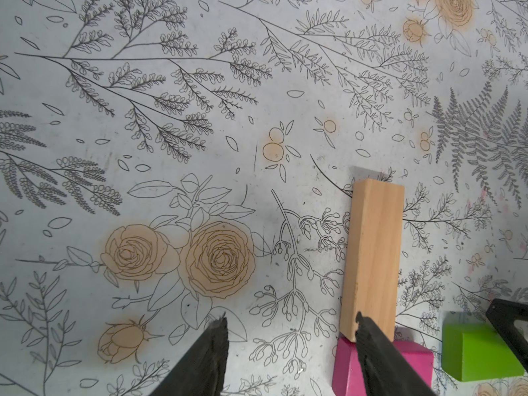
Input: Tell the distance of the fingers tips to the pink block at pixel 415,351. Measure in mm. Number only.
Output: 94
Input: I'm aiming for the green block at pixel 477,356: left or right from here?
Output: right
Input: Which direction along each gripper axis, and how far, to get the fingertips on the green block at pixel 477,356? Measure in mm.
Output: 127 to the right / 66 down / 27 forward
